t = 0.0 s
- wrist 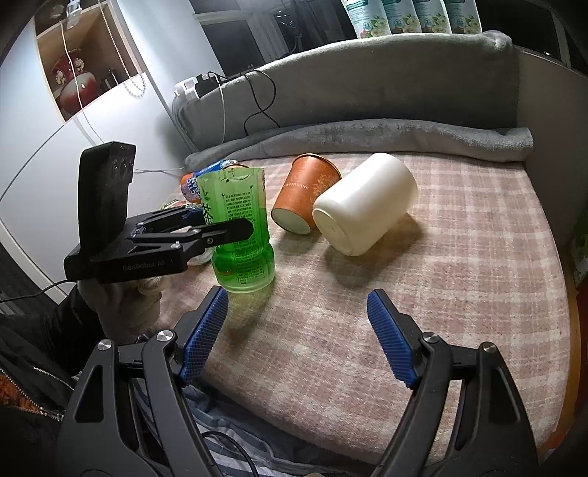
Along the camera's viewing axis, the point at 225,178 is 16.6 cm out.
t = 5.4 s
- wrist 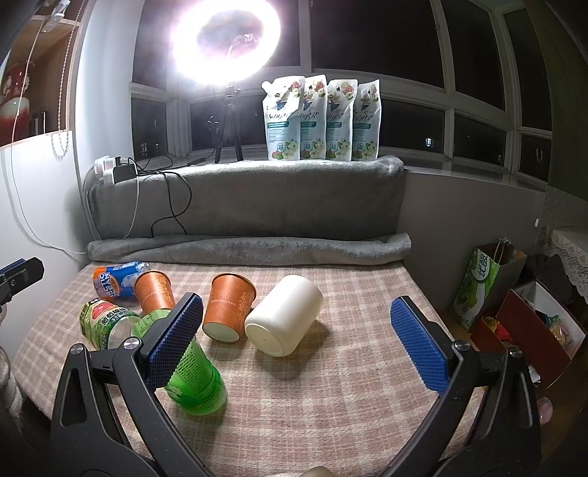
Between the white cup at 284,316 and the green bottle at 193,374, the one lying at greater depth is the white cup.
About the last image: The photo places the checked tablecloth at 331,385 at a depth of 21.5 cm.
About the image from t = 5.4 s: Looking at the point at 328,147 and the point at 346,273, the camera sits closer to the point at 346,273.
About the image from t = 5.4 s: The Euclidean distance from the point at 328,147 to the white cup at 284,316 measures 43.5 cm.
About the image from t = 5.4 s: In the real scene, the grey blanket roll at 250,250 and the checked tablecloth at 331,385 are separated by 30.6 cm, point to point.
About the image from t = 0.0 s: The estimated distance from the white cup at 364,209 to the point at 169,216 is 19.1 cm.
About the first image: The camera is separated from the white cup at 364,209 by 18.9 cm.
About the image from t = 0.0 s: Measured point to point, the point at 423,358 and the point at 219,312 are 9.1 cm apart.
